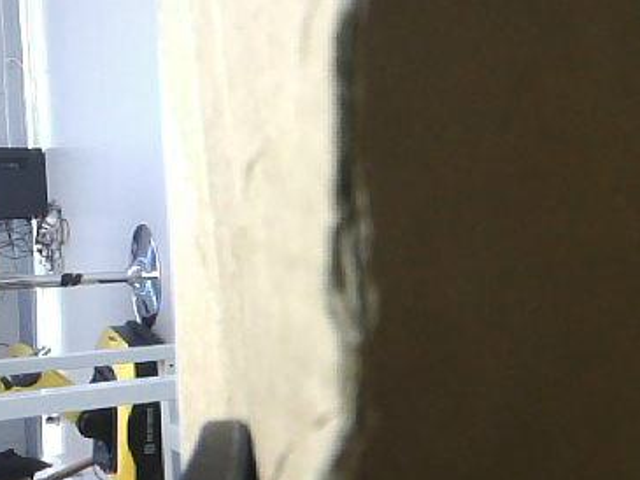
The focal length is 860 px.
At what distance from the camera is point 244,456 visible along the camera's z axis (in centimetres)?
10.4

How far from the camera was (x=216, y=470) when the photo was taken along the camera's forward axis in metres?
0.099

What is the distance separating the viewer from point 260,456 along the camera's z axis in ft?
0.346

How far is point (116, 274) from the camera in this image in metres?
4.016
